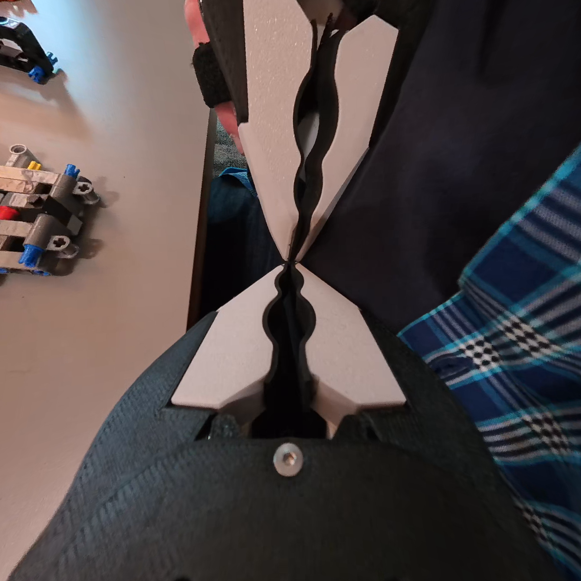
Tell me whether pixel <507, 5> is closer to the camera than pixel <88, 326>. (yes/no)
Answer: Yes.
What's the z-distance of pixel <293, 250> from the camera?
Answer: The depth is 5.1 inches.
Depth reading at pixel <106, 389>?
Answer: It's 4.1 inches away.
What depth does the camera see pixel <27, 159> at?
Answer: Close to 5.1 inches.
